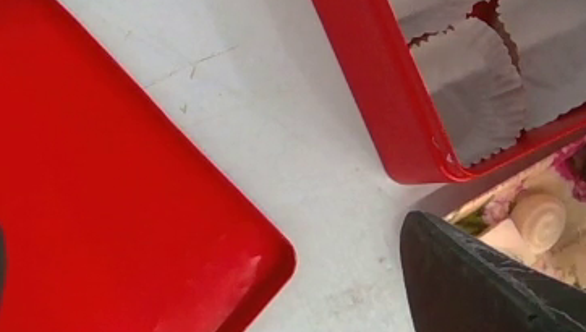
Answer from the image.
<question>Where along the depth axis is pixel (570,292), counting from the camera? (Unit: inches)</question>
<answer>4.1</answer>
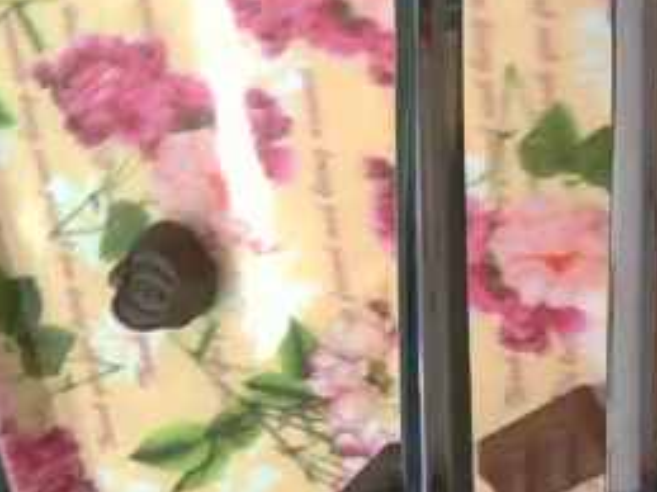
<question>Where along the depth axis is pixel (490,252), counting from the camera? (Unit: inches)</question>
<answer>11.1</answer>
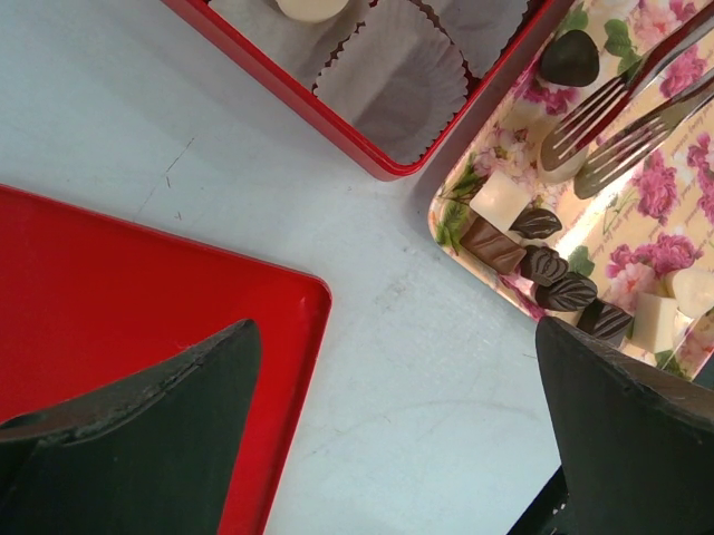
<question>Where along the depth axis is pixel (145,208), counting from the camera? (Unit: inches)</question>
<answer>10.9</answer>
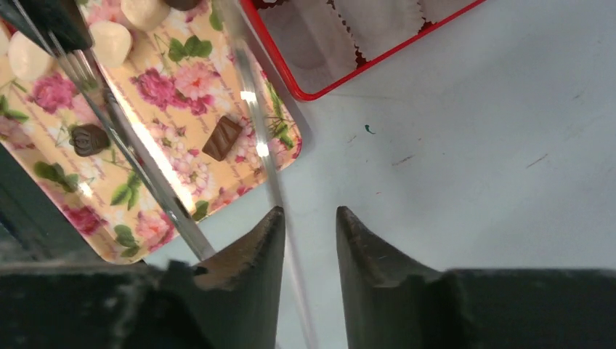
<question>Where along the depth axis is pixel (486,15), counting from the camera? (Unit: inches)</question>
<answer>11.2</answer>
